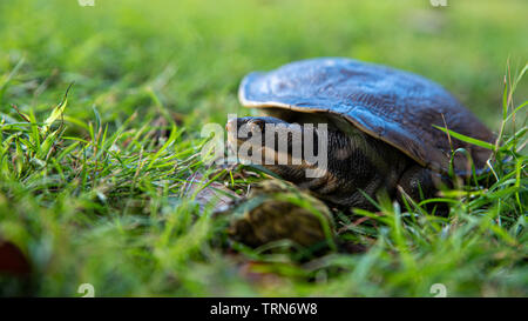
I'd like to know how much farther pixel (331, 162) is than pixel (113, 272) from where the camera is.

93 millimetres

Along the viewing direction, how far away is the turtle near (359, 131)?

309 millimetres

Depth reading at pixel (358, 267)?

214 millimetres

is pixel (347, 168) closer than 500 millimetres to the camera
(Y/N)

Y

